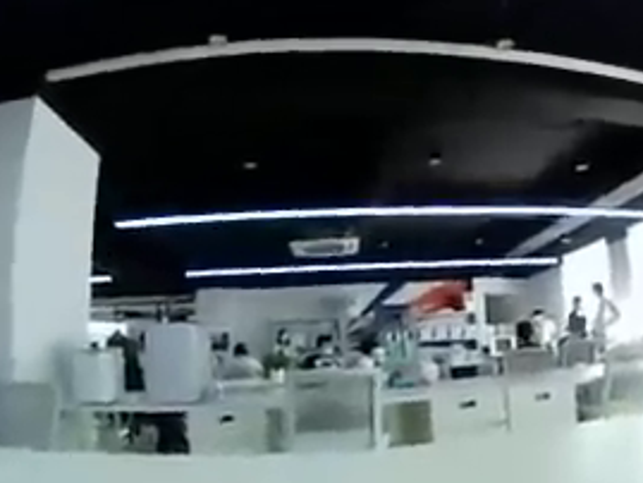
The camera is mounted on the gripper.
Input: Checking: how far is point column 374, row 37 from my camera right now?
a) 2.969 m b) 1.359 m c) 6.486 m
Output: a
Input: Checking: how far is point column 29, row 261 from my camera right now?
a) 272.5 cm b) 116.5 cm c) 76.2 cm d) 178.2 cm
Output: a
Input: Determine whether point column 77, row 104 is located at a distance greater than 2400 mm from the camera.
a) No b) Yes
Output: b
